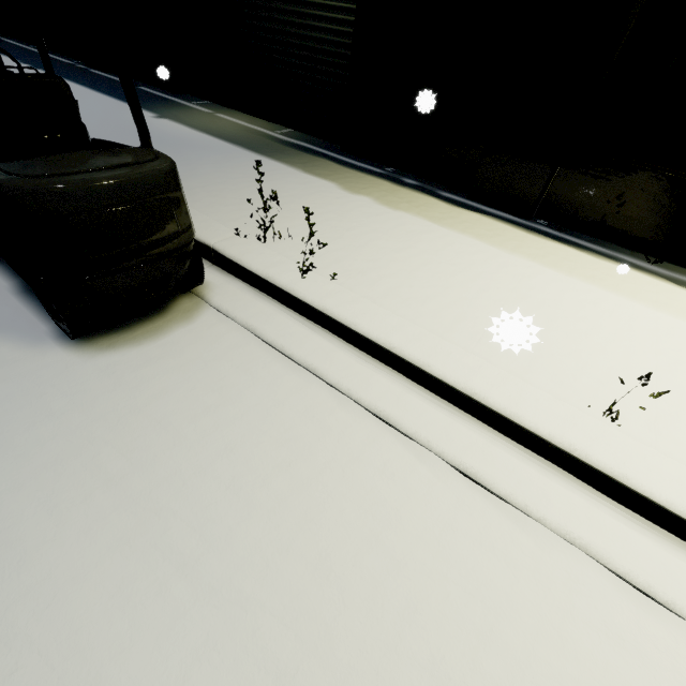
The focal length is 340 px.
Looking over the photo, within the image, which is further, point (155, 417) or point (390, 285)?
point (390, 285)

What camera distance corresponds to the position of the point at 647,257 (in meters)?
4.29

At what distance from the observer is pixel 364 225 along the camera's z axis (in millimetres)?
4031

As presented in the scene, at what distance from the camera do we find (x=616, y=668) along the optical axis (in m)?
1.56

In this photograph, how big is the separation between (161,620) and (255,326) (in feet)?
6.16

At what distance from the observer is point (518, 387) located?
7.75 ft

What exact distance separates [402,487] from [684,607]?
147cm

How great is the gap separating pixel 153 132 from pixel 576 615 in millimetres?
7577

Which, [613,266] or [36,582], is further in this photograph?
[613,266]

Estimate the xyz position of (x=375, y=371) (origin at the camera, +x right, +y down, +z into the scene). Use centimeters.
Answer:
(25, 22, 261)

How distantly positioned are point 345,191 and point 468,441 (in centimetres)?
385

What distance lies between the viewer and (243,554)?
5.56 feet

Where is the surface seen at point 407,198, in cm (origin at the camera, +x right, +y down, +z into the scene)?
(92, -206, 489)

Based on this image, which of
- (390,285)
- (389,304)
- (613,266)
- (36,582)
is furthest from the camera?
(613,266)

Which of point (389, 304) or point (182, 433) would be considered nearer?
point (182, 433)

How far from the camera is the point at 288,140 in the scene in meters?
6.34

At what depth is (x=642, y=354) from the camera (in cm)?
288

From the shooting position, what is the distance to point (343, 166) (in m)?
5.64

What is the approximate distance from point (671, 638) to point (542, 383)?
1.41 meters

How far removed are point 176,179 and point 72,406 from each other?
1.65 metres

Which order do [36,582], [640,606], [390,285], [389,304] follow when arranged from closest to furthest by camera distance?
[36,582] → [640,606] → [389,304] → [390,285]

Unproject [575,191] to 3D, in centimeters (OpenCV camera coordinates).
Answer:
(312, -204, 461)

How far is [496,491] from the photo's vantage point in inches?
81.1
